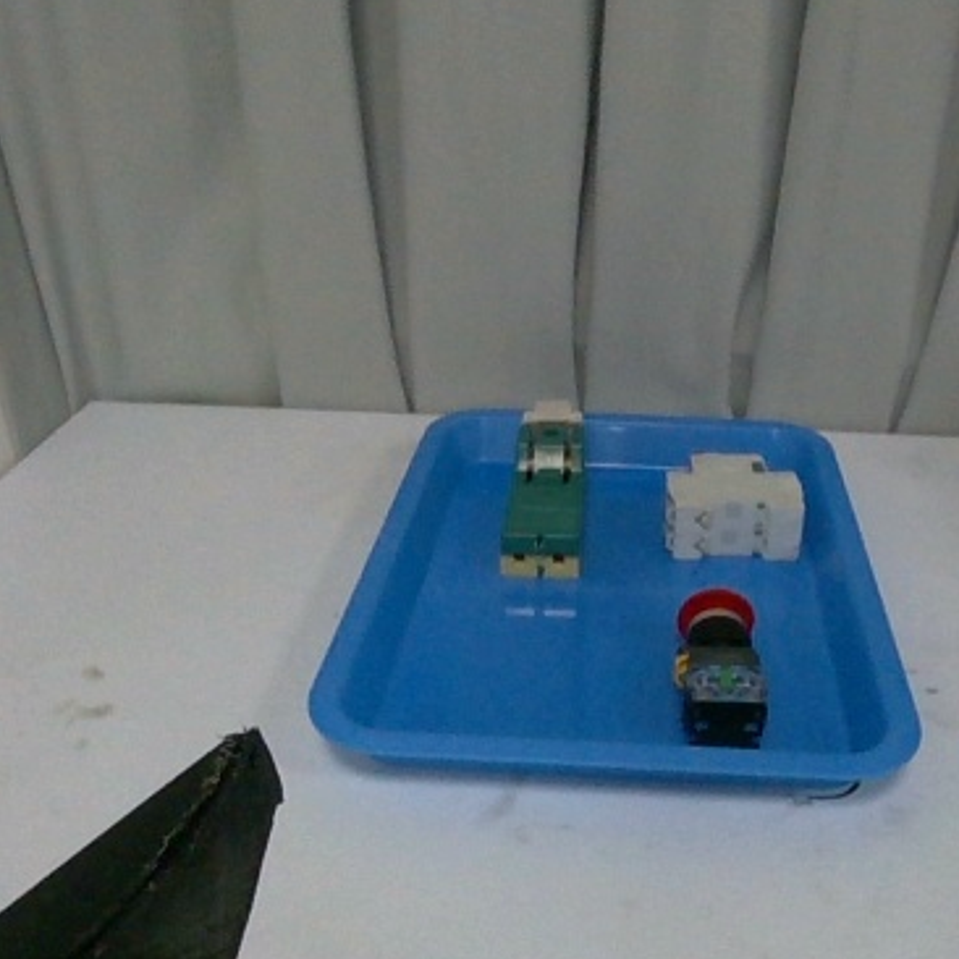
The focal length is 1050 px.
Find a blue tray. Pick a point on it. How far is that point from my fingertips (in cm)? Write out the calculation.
Where the fingertips would meet: pixel (675, 746), depth ~ 10.2 cm
Blue tray: pixel (457, 666), depth ~ 51.8 cm
Ahead = object depth - fingertip depth = 51.8 - 10.2 = 41.6 cm
Right of the fingertips ~ -7.1 cm
Down from the fingertips ~ 4.8 cm
Total distance = sqrt(ahead**2 + right**2 + down**2) = sqrt(41.6**2 + (-7.1)**2 + 4.8**2) = 42.5 cm
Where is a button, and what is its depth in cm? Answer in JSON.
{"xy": [721, 666], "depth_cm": 46.8}
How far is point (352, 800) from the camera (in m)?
0.447
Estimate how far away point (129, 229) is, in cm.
69.3
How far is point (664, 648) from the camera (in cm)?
53.1
